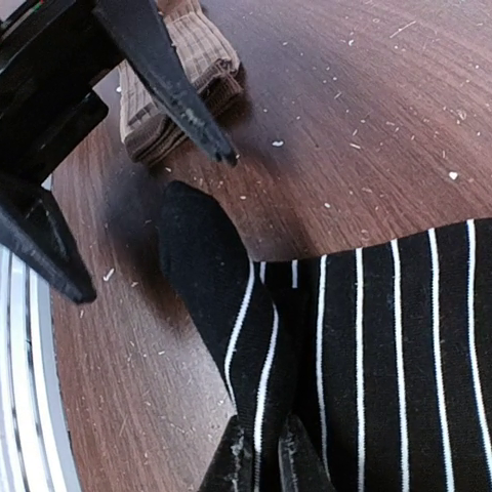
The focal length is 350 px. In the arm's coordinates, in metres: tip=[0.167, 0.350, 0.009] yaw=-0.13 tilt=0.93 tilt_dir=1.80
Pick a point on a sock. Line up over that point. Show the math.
Sock: pixel (439, 337)
Spot straight below the gripper: (277, 427)
Offset right in the image ~ 0.051 m
Offset up in the image ~ 0.022 m
Image right, in the arm's axes = (cos(yaw), sin(yaw)) = (cos(-0.13), sin(-0.13)) = (0.992, -0.130)
Image up, in the arm's axes = (-sin(yaw), cos(yaw)) = (0.130, 0.992)
Move = offset right * image right + offset up * image up = 0.051 * (0.992, -0.130) + 0.022 * (0.130, 0.992) = (0.053, 0.015) m
Goal = tip + move = (0.167, 0.350) + (0.053, 0.015) = (0.220, 0.365) m
Length of the move = sqrt(0.053**2 + 0.015**2) = 0.055 m
Already lined up (within 0.02 m)? 0.055 >= 0.02, so no
